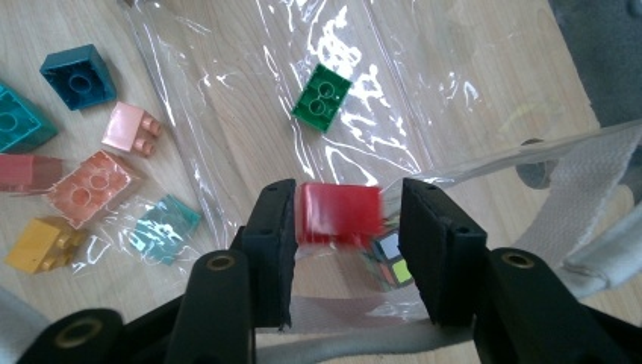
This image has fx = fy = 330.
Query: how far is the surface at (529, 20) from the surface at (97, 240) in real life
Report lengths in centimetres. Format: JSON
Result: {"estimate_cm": 43.4}
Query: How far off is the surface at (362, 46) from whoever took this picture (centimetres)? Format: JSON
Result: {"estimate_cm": 29.1}
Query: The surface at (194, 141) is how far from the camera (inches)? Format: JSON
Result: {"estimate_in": 10.2}
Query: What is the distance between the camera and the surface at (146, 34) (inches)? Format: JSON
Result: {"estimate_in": 10.2}
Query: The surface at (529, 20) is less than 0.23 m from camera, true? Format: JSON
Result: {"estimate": false}
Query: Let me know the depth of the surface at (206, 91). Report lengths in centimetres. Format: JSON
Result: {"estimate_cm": 26.4}
